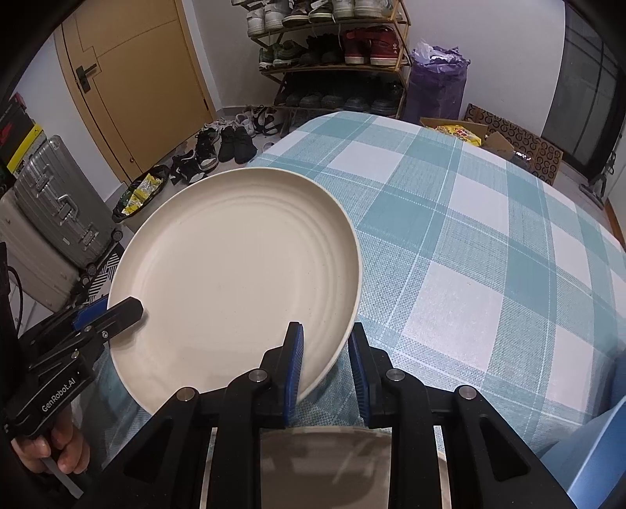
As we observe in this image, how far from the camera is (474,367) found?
149 mm

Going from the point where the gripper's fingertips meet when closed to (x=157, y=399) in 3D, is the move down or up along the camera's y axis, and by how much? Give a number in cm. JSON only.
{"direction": "down", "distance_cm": 3.8}

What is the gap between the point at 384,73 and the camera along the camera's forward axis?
2.637 ft

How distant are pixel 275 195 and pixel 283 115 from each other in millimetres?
1373

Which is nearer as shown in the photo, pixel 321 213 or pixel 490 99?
pixel 321 213

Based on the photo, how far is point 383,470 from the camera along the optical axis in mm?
107

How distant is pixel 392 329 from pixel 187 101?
213.7 centimetres

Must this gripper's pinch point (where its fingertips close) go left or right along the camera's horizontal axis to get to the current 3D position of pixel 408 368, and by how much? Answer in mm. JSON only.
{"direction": "right", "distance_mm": 59}

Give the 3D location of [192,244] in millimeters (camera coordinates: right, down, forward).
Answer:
(-106, -20, 171)

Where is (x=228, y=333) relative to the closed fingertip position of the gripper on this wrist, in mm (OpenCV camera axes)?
(-63, 4, 13)

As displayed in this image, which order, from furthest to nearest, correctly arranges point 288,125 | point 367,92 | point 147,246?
point 288,125 → point 367,92 → point 147,246

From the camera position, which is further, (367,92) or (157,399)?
(367,92)

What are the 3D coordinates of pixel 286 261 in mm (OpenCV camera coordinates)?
(-26, -6, 163)

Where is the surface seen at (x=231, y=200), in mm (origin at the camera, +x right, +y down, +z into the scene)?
(-79, -59, 188)

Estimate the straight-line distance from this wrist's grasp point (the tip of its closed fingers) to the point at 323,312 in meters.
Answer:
0.02

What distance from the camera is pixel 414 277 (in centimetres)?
19.6

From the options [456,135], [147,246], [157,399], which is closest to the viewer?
[157,399]

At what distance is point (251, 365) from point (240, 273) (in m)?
0.07

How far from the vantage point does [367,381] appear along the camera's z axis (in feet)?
0.25

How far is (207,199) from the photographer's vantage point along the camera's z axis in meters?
0.18

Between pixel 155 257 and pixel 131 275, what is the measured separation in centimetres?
2.6

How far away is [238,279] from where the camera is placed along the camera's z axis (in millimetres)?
160

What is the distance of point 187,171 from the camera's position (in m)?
1.09

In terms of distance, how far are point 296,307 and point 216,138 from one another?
1.59 m

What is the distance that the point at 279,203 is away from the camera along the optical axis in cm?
18.2

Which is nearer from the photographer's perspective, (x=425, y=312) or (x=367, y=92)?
(x=425, y=312)

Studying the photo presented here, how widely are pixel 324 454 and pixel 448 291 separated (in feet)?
0.52
